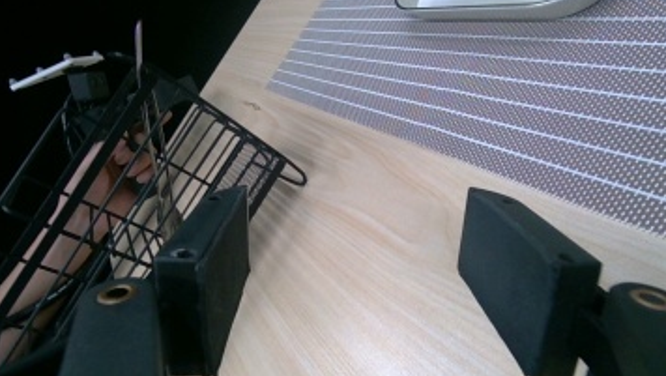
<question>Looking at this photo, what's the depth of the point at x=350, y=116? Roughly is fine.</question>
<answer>Depth: 30 centimetres.</answer>
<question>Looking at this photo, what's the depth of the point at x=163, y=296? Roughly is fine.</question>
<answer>Depth: 7 centimetres.</answer>
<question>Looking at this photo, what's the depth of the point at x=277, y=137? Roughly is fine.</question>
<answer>Depth: 36 centimetres.</answer>
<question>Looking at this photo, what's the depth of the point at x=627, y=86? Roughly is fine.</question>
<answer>Depth: 17 centimetres.</answer>
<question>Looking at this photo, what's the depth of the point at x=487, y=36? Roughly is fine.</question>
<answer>Depth: 24 centimetres.</answer>
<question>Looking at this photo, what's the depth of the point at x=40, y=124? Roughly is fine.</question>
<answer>Depth: 95 centimetres.</answer>
